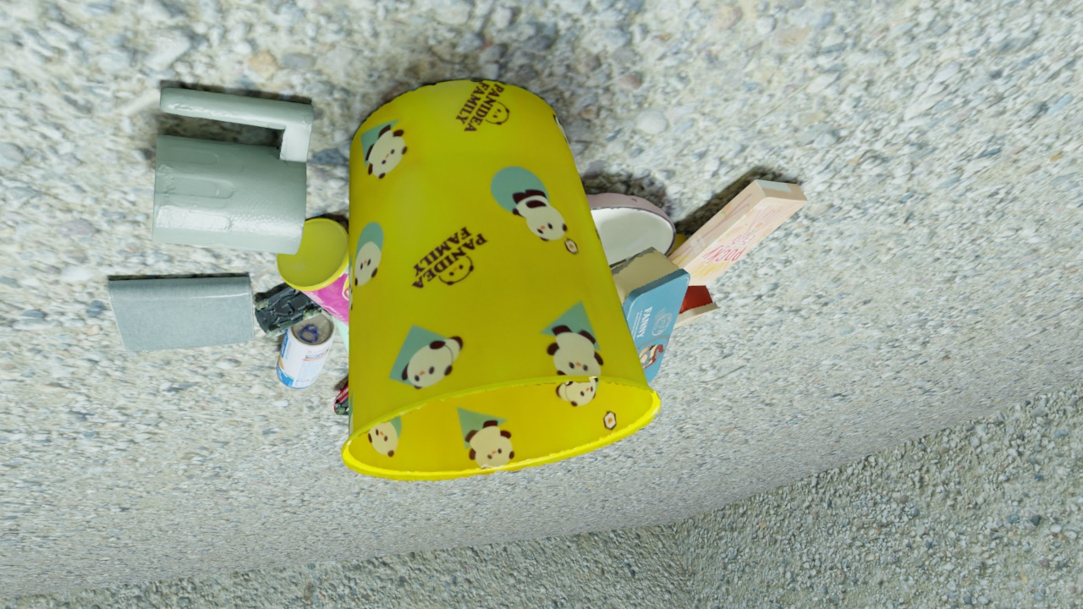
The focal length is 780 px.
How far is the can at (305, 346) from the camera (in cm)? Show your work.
Edge pixels: (323, 313), (293, 388)
True size: about 9.6 cm
Size in the image = sqrt((323 - 293)^2 + (388 - 313)^2) = 81 px
Distance = focal length * true size / size in the image = 780 * 9.6 / 81 = 92.4 cm
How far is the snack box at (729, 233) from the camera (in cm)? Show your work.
Edge pixels: (689, 282), (800, 188)
True size: about 15.7 cm
Size in the image = sqrt((800 - 689)^2 + (282 - 188)^2) = 145 px
Distance = focal length * true size / size in the image = 780 * 15.7 / 145 = 84.5 cm
